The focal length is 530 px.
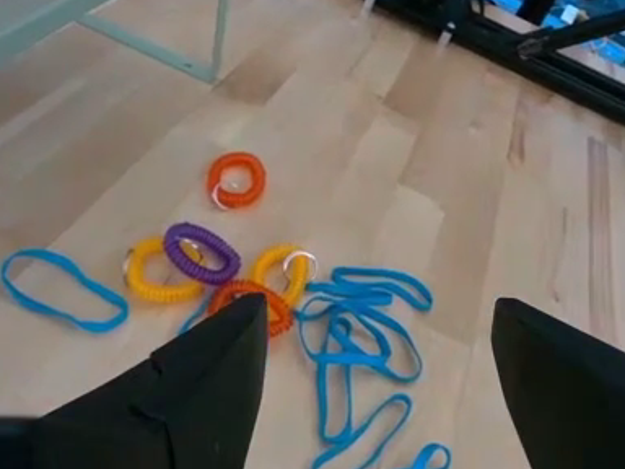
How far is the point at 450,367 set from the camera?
333 millimetres

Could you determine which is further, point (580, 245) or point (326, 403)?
point (580, 245)

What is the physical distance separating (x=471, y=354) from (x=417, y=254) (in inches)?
3.17

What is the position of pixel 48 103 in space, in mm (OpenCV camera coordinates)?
(-188, -93, 375)

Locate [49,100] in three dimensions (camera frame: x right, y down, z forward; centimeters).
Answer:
(-18.8, -9.6, 37.8)

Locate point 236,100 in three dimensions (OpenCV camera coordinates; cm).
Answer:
(-6.2, -11.1, 43.5)

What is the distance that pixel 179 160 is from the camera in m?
0.38

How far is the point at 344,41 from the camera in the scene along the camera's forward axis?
0.54m

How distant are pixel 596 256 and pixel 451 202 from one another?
136mm

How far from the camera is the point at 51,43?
0.41m

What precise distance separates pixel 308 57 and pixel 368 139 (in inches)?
4.52

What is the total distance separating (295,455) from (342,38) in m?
0.42

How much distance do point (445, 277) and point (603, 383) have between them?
0.32 m

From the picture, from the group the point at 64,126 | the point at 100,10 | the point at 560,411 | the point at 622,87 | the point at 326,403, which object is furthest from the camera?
the point at 622,87

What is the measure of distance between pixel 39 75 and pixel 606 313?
46.5 centimetres

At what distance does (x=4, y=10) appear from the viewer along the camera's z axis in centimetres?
20.8

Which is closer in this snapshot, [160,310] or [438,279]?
[160,310]

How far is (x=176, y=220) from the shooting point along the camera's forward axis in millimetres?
345

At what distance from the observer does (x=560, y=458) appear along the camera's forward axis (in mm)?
80

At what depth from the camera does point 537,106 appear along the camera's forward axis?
1.874ft

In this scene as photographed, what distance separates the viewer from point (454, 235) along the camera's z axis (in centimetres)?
40.9

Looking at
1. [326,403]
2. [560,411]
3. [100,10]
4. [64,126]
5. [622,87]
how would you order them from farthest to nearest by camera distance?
[622,87]
[100,10]
[64,126]
[326,403]
[560,411]
